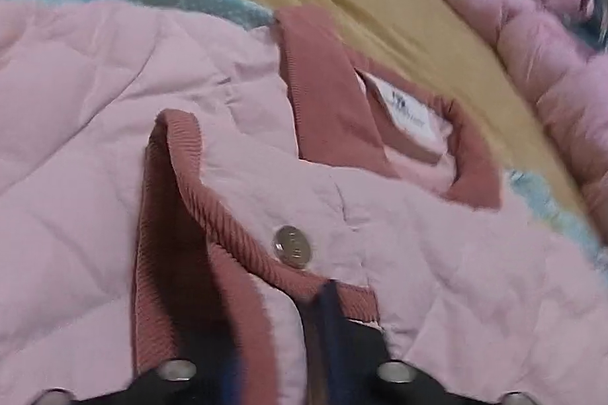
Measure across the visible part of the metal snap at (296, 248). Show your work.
True span ≈ 1.4 cm
Edge pixels: (274, 237), (312, 257)
Apparent span = √((312 - 274)² + (257 - 237)²) = 43 px
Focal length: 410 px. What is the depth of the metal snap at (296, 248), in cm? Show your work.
Depth = focal length · true span / apparent span = 410 · 1.4 / 43 = 13.3 cm
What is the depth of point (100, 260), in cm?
12.5
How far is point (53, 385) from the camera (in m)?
0.093
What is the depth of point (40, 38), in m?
0.155
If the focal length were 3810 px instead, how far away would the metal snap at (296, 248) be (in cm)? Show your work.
Depth = focal length · true span / apparent span = 3810 · 1.4 / 43 = 124.0 cm
